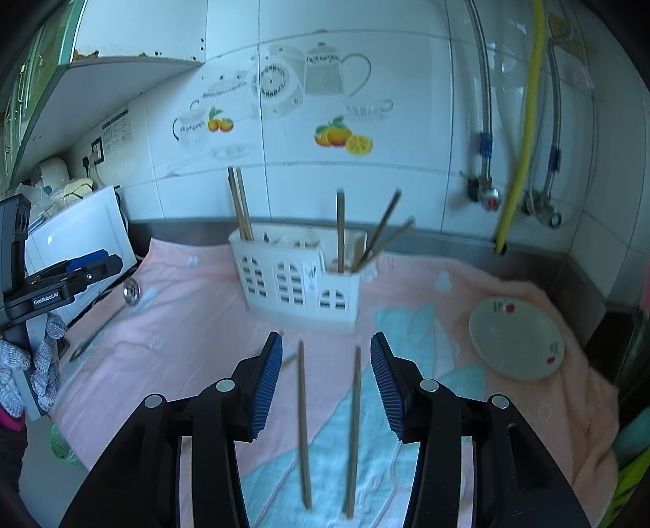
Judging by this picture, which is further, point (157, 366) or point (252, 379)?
point (157, 366)

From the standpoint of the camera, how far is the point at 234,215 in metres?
0.505

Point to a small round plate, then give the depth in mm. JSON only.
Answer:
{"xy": [516, 343], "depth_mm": 309}

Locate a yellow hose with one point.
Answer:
(530, 122)

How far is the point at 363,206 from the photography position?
0.432 meters

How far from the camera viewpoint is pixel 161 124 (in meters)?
0.408

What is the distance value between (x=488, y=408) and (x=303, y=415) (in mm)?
252

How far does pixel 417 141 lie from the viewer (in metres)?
0.343

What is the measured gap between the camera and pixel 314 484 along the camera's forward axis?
0.192 m

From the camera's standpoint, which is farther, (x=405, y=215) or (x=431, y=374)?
(x=405, y=215)

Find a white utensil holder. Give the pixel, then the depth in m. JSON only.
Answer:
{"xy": [301, 278], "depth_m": 0.339}

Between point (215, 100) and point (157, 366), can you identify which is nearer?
point (157, 366)

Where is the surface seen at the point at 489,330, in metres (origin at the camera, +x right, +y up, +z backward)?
(0.273, -0.090, -0.342)

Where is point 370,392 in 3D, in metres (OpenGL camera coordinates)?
(0.058, -0.147, -0.289)

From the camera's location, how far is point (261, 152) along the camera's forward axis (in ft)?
1.361

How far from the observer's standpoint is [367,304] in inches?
17.10

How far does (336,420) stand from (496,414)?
0.242 meters

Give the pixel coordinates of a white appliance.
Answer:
(81,232)

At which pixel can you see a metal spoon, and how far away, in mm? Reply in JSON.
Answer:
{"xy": [131, 291], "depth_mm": 433}

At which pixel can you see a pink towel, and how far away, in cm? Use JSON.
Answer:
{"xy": [195, 325], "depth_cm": 39.1}

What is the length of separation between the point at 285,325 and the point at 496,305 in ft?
1.225

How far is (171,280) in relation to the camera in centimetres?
50.5

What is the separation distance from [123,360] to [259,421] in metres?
0.412
